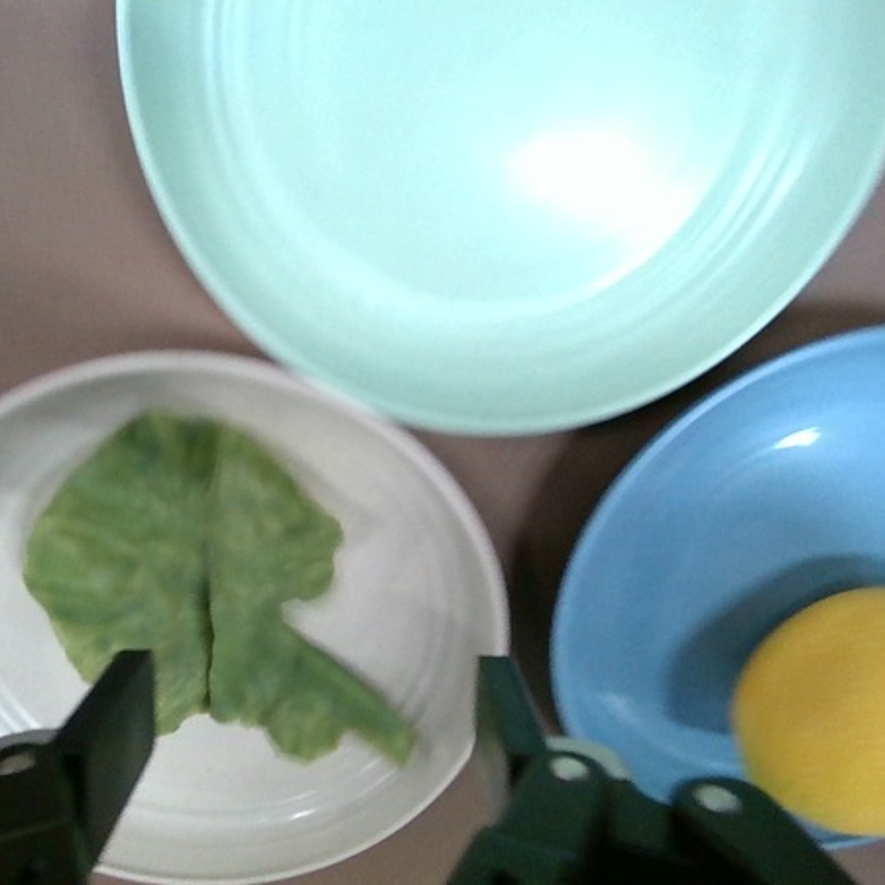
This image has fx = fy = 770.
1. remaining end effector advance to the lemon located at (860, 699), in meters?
0.049
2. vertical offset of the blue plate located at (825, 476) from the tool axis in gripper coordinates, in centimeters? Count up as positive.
3.7
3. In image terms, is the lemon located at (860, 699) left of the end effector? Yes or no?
No
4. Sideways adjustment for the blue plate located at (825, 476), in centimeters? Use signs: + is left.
-16.1
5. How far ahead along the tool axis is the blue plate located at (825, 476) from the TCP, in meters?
0.086
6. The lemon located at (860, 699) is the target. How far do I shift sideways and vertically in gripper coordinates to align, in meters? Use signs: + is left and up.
[-0.152, -0.021]
